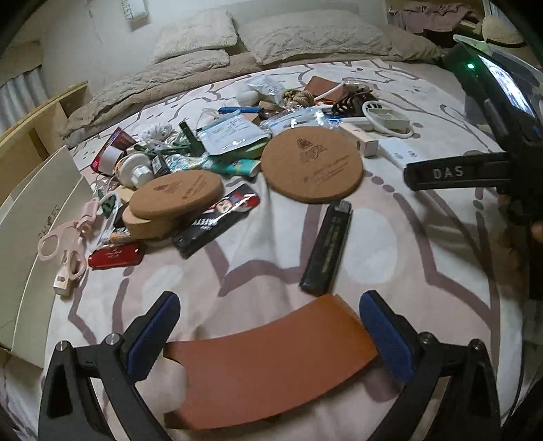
Prompt: How far is the spot at <297, 137> from where the picture was taken? Answer in a sentence.
Response: The spot at <297, 137> appears at a camera distance of 209 mm.

Prompt: How far is the spot at <442, 280> from where the picture was taken? Answer in a sentence.
Response: The spot at <442, 280> appears at a camera distance of 105 mm.

Prompt: How far is the spot at <255, 342> from where the picture was taken? Answer in a sentence.
Response: The spot at <255, 342> appears at a camera distance of 98 mm.

Prompt: How far is the spot at <388, 195> from where the picture was taken? Answer in a sentence.
Response: The spot at <388, 195> appears at a camera distance of 167 mm.

Prompt: How far is the spot at <218, 232> from where the picture was taken? Answer in a sentence.
Response: The spot at <218, 232> appears at a camera distance of 168 mm.

Prompt: How far is the spot at <440, 286> from where the picture was taken? Answer in a sentence.
Response: The spot at <440, 286> appears at a camera distance of 103 mm.

Prompt: Taking depth into account, what's the distance between the spot at <442, 280> and the spot at <305, 102>? Answer in a sentence.
Response: The distance from the spot at <442, 280> to the spot at <305, 102> is 279 mm.

